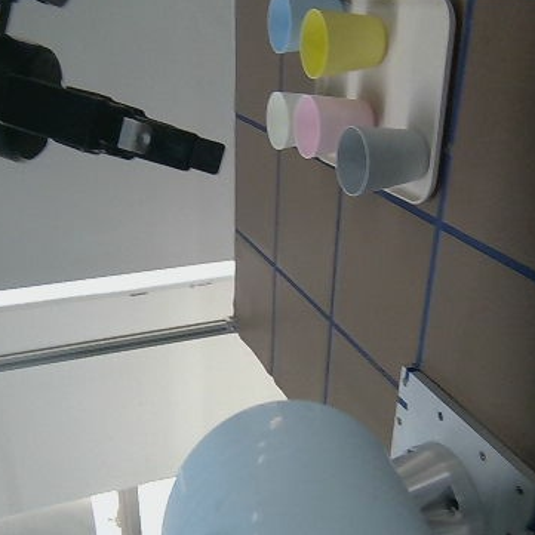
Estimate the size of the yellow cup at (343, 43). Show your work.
Physical span ≈ 10.2 cm
Opposite edges: (301, 43), (386, 43)
Span in the image = 386 - 301 = 85 px
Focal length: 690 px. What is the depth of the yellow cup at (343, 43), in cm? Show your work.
Distance = focal length · physical span / span in the image = 690 · 10.2 / 85 = 82.8 cm
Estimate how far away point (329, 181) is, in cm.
100.6
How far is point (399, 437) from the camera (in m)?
0.911
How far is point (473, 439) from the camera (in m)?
0.756
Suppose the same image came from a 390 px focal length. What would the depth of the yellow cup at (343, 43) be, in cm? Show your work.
Distance = focal length · physical span / span in the image = 390 · 10.2 / 85 = 46.8 cm
